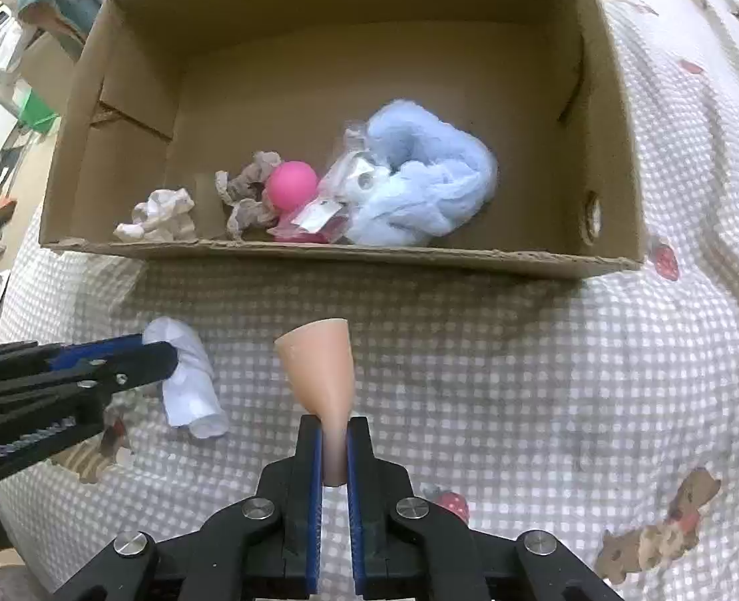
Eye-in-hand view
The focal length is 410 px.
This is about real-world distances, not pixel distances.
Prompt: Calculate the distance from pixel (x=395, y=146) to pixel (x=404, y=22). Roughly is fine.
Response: Around 13 centimetres.

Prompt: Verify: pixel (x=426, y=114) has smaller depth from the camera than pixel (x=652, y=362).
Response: No.

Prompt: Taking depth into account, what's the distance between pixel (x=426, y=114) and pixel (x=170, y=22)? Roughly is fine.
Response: Around 21 centimetres.

